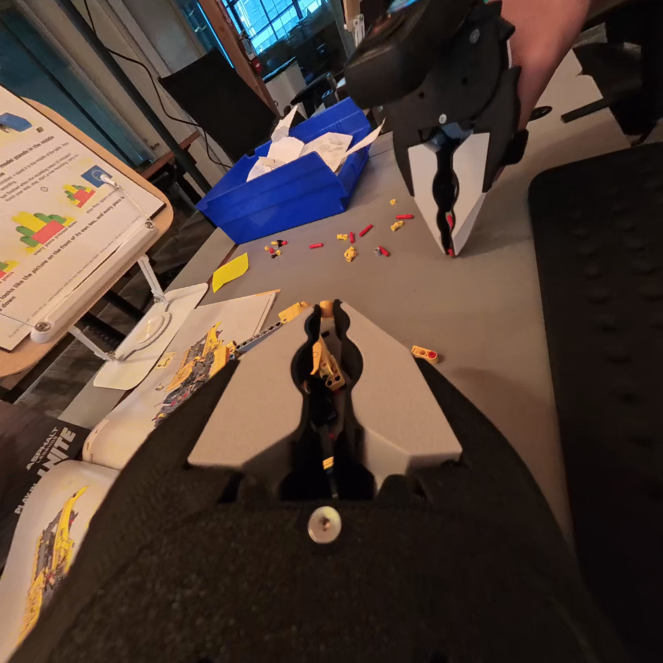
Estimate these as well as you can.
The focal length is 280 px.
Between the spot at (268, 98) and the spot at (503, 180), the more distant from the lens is the spot at (268, 98).
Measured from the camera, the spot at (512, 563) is 2 inches away.
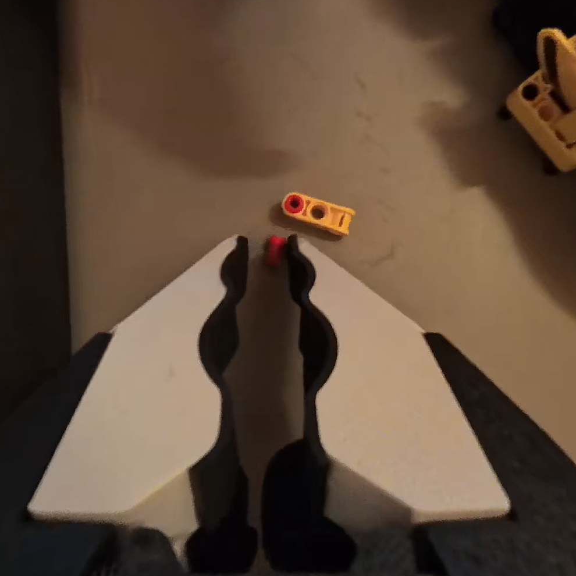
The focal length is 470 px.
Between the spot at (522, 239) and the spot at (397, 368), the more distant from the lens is the spot at (522, 239).
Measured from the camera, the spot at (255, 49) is 6 inches away.
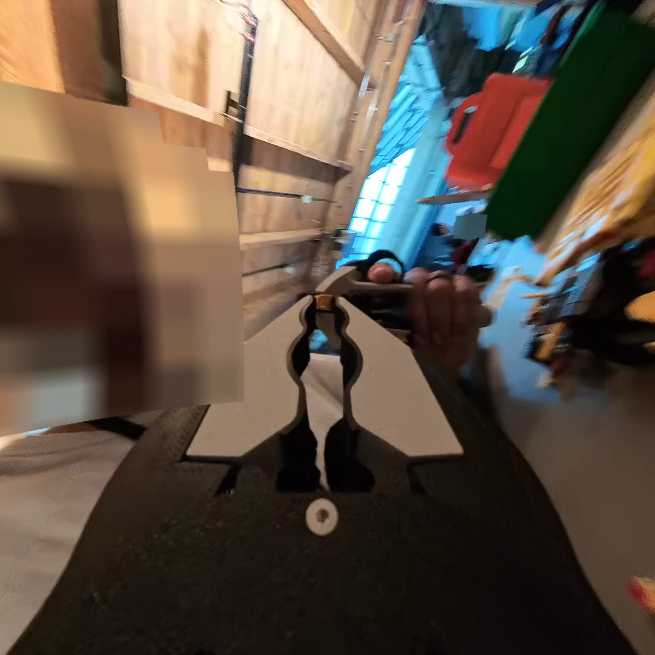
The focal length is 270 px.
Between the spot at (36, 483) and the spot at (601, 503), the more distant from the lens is the spot at (36, 483).
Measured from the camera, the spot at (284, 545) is 2 inches away.
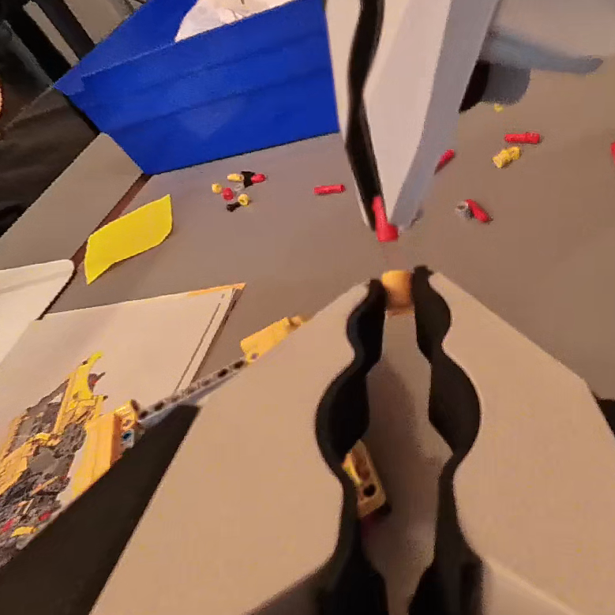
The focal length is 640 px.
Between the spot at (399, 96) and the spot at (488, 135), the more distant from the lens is the spot at (488, 135).
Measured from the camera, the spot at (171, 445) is 4 inches away.
